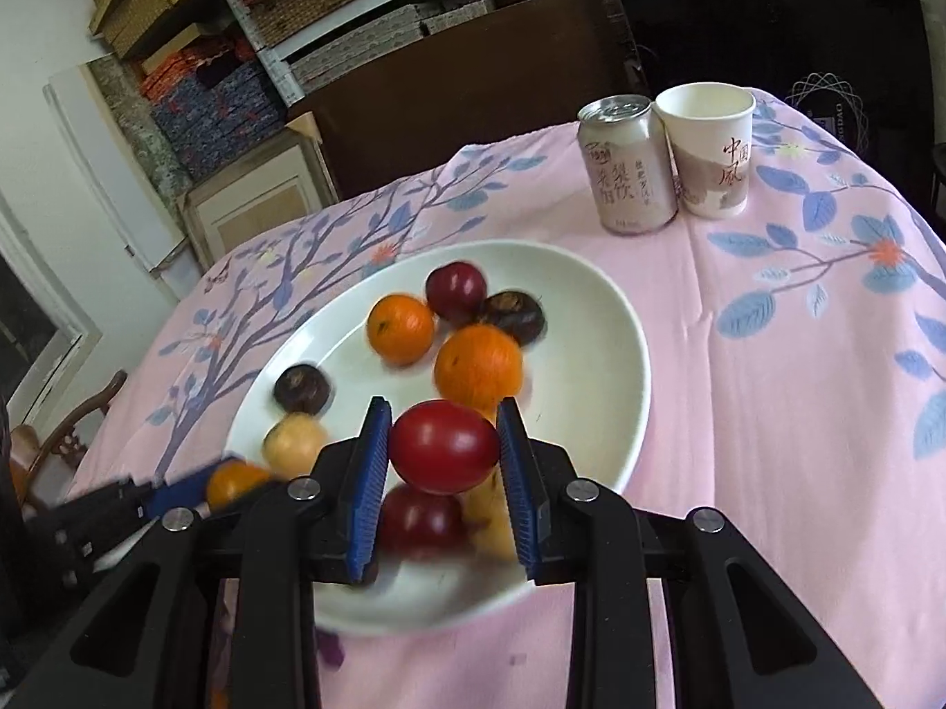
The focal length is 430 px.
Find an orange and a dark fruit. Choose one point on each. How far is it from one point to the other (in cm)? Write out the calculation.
Orange: at (401, 321), depth ~ 25.6 cm
Dark fruit: at (513, 309), depth ~ 24.4 cm
Gap across the image ~ 6.6 cm
Depth gap = 25.6 - 24.4 = 1.2 cm
Total distance = sqrt(gap across the image**2 + depth gap**2) = sqrt(6.6**2 + 1.2**2) = 6.7 cm
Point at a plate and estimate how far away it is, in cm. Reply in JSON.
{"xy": [586, 391], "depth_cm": 20.3}
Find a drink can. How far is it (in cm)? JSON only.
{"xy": [621, 135], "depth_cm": 24.5}
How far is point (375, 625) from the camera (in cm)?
12.7
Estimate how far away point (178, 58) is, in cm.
110.8
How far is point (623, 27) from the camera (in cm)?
78.1
